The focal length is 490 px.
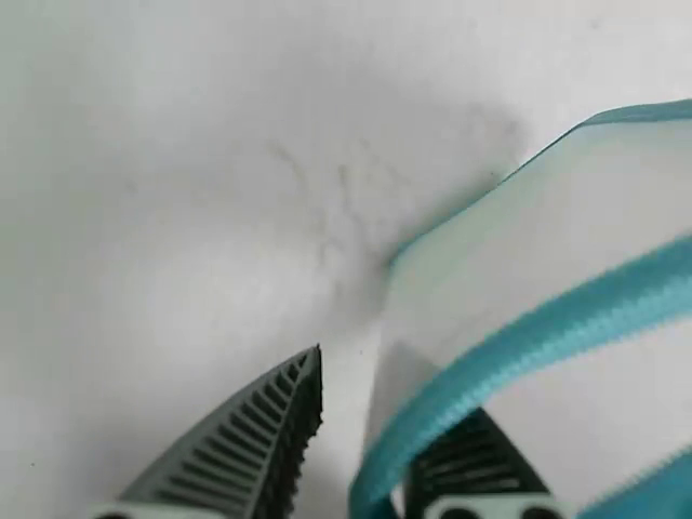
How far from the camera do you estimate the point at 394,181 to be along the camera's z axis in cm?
28.7

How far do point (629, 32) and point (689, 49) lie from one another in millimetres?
36

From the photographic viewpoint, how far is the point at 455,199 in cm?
28.4

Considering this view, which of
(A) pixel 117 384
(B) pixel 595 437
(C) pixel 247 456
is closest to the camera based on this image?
(C) pixel 247 456

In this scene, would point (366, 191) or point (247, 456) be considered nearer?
point (247, 456)

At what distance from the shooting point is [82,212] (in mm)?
295

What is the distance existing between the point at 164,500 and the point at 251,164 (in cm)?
23.4

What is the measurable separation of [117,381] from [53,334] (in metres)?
0.05

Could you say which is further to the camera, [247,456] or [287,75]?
[287,75]

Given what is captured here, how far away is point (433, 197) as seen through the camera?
28.5 centimetres

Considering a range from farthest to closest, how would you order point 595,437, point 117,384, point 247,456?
point 117,384, point 595,437, point 247,456

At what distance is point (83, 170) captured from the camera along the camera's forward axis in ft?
0.97

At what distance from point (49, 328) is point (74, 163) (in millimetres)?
100

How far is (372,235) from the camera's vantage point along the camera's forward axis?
0.28 meters

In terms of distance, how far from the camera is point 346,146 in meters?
0.29

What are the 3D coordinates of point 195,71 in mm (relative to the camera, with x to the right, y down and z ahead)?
(-92, -115, 299)

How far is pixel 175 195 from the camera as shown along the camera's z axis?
0.960 feet

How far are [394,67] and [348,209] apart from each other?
0.294 feet

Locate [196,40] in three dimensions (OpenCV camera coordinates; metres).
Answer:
(-0.092, -0.135, 0.300)

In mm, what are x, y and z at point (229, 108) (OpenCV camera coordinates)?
(-71, -92, 296)

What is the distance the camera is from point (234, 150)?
293 millimetres

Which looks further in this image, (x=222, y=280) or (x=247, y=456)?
(x=222, y=280)

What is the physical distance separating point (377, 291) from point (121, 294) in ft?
0.50
